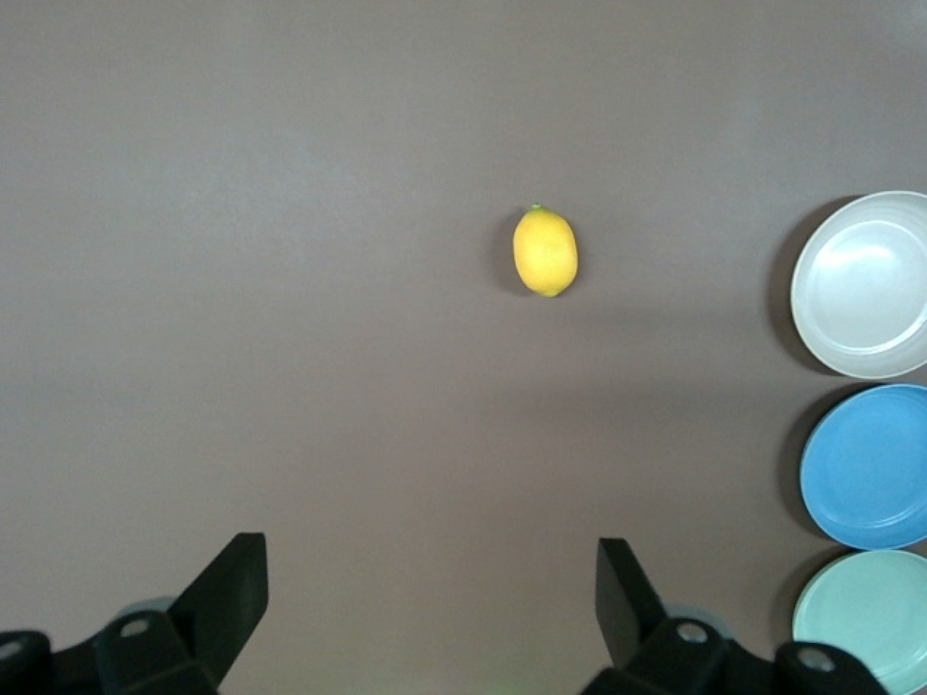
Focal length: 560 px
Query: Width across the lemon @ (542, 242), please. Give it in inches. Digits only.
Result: 2.4
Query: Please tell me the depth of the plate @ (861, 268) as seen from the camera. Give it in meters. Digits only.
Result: 0.598
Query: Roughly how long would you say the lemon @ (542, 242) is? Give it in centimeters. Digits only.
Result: 8.5
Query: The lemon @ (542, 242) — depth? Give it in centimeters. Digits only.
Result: 54.1
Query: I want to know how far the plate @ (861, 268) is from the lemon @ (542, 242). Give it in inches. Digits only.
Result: 14.0
